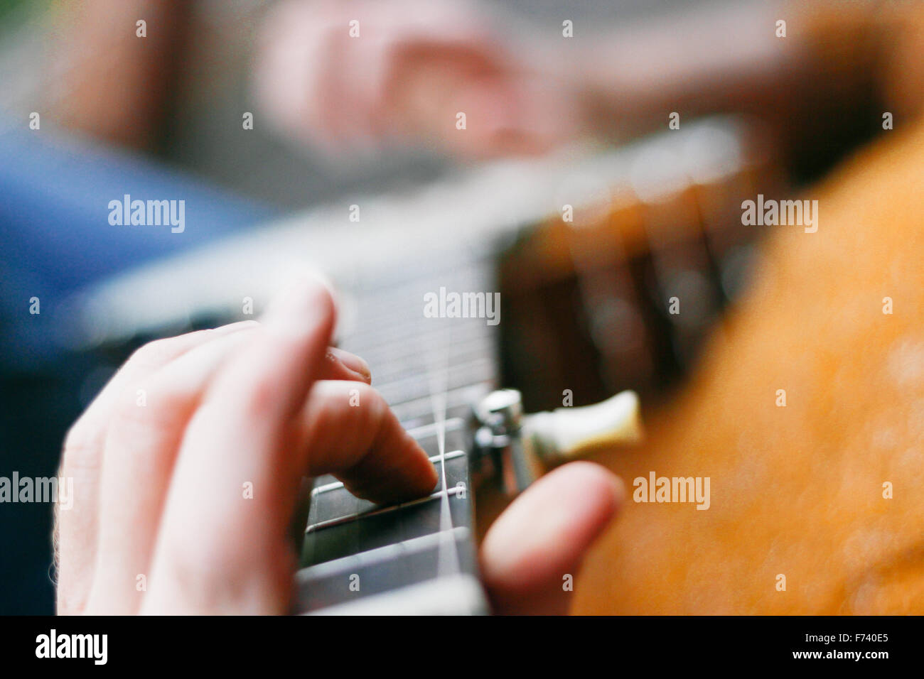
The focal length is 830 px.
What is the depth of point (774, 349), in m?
0.210
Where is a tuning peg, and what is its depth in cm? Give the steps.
Location: (550, 433)
Edge pixels: (476, 442), (640, 420)
Size in the image = sqrt((640 - 476)**2 + (442 - 420)**2) = 165 px
Real size ~ 3.9 cm
Depth = focal length * real size / size in the image = 830 * 3.9 / 165 = 19.6 cm
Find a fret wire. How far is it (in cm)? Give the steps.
Location: (379, 555)
Edge pixels: (296, 575), (470, 531)
Size in the image = sqrt((470 - 296)**2 + (575 - 531)**2) = 179 px
Real size ~ 3.4 cm
Depth = focal length * real size / size in the image = 830 * 3.4 / 179 = 15.8 cm
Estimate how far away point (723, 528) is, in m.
0.189
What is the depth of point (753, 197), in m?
0.254
